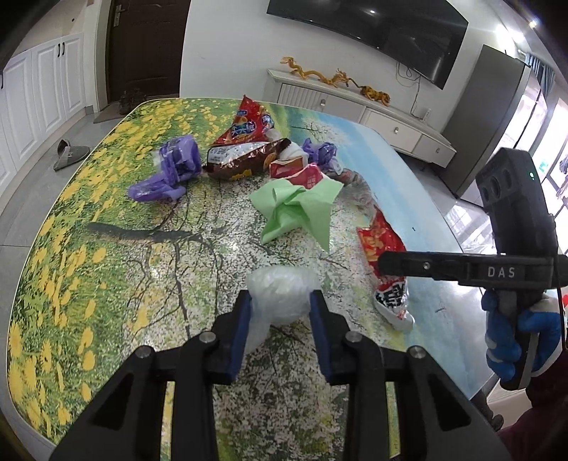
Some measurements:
Between the spot at column 365, row 369 and the spot at column 326, row 78, how much farther out is the latter, in metres?
=> 1.074 meters
Depth of the spot at column 464, row 226 from the viewer, in metres?
=> 1.321 meters
What's the z-distance of the spot at column 141, row 328 from the camera, in metres?
=> 0.119 meters
Has the spot at column 386, row 99 got more than 3 meters of space between it and the camera?
=> no
